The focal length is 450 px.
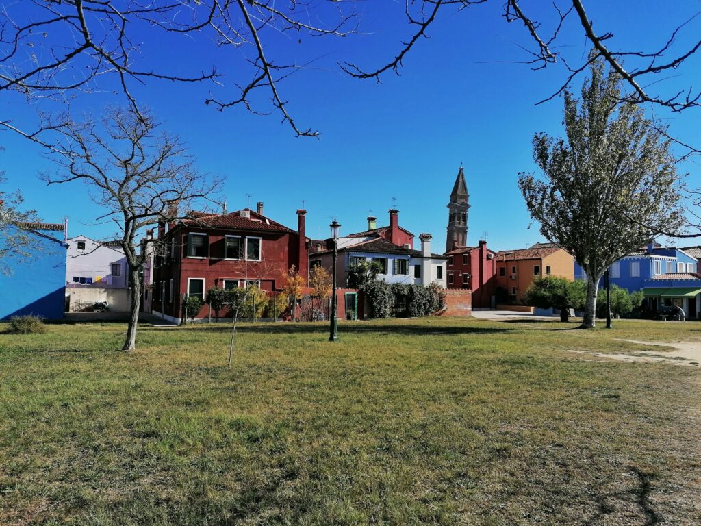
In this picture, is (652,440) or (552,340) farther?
(552,340)

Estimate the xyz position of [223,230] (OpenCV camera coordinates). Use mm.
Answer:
(-8146, -2086, 28938)

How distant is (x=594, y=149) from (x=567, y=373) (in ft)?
54.1

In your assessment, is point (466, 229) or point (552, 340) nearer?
point (552, 340)

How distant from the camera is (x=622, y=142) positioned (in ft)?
73.4

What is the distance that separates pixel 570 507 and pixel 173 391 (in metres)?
6.55

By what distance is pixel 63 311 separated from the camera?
3027 cm

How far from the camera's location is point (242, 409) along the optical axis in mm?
6625

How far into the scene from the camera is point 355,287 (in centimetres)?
3578

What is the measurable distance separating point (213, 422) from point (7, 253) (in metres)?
21.0

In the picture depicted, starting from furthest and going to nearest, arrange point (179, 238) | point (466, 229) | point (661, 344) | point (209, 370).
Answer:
point (466, 229)
point (179, 238)
point (661, 344)
point (209, 370)

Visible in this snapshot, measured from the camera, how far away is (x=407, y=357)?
12.7m

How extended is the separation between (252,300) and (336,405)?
21467 millimetres

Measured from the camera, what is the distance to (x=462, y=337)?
754 inches

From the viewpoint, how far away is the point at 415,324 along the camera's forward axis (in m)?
27.8

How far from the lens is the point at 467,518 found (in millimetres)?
3369

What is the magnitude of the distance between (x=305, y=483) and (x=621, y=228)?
23466mm

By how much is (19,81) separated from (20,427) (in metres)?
5.27

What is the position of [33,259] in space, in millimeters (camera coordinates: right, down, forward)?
(-20156, -196, 28719)

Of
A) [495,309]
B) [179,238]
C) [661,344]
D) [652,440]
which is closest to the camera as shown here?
[652,440]

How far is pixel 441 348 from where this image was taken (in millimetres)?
14719

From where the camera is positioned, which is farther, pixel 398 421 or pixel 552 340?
pixel 552 340

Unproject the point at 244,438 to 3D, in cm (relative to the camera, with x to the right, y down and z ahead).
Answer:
(-124, 204, 525)
